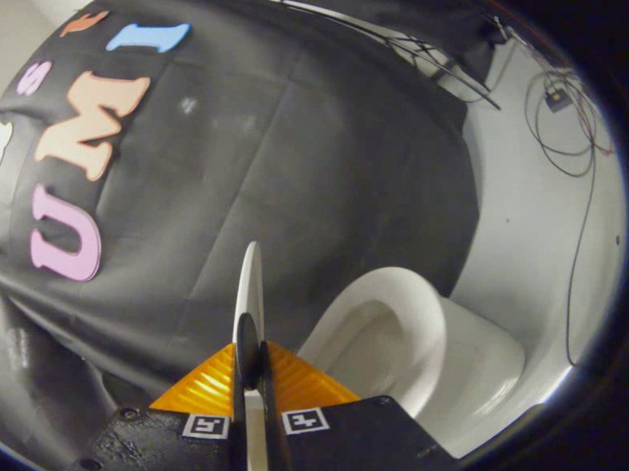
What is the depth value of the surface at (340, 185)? 54.6cm.
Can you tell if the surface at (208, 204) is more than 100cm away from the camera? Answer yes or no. No.
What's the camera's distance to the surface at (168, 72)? 44.1cm.
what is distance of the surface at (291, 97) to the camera 49.9cm.
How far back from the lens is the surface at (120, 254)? 50.8cm.
